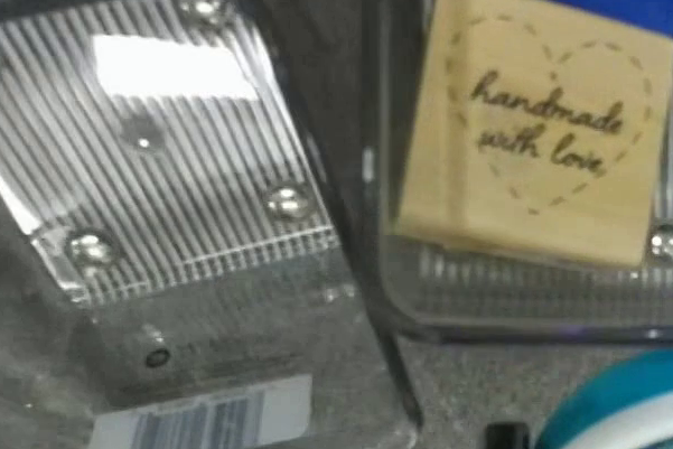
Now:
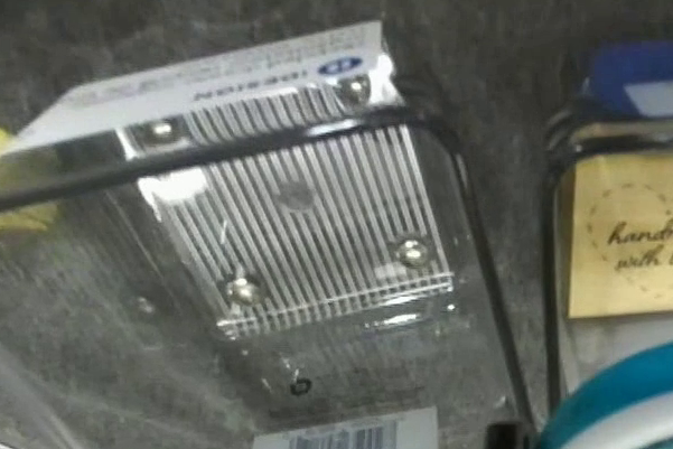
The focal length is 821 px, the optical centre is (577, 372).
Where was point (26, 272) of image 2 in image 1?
out of view
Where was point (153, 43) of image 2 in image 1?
out of view
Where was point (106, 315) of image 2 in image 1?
out of view
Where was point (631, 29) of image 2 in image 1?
out of view
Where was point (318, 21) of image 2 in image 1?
out of view
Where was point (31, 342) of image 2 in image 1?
out of view
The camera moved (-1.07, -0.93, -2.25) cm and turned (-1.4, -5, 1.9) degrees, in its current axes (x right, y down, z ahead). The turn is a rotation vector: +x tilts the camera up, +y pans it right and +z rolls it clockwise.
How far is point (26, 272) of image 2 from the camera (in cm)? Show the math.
In image 1: out of view, so can't triangulate
Depth by eye ~ 22.9 cm
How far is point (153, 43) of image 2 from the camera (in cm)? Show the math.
In image 1: out of view, so can't triangulate
Depth by eye ~ 19.8 cm
